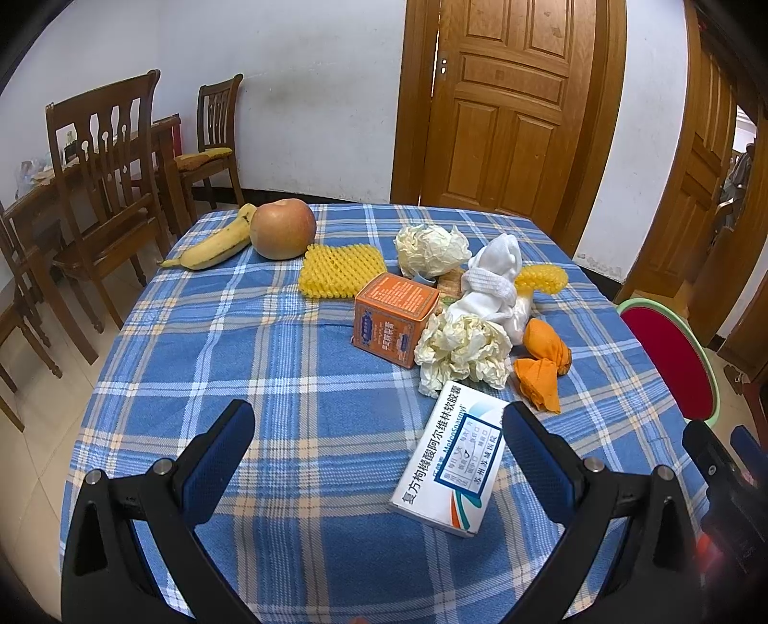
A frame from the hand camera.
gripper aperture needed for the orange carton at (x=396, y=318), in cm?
5 centimetres

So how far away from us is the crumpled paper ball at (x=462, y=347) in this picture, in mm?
176 millimetres

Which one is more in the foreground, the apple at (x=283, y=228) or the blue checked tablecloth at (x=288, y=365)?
the blue checked tablecloth

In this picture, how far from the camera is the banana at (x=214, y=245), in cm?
28 centimetres

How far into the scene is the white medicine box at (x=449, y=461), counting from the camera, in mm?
144 millimetres

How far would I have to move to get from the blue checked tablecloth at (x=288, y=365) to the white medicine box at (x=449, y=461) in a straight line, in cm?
13 centimetres

